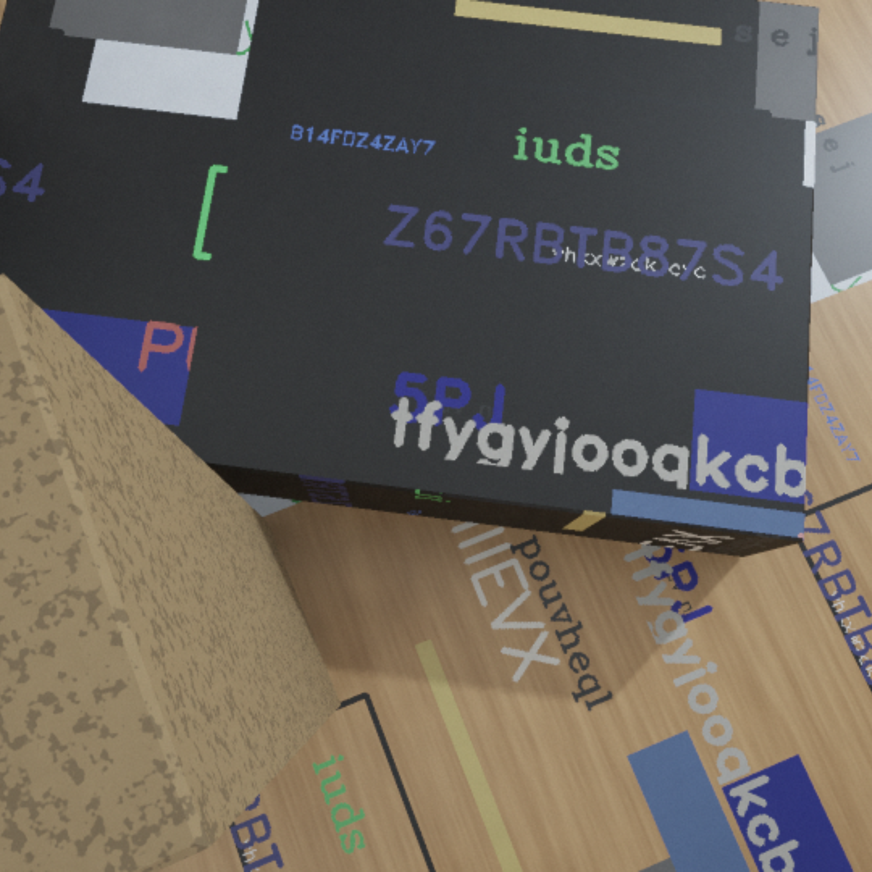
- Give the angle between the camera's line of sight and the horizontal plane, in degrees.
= 77
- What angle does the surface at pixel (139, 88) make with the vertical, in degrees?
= 90
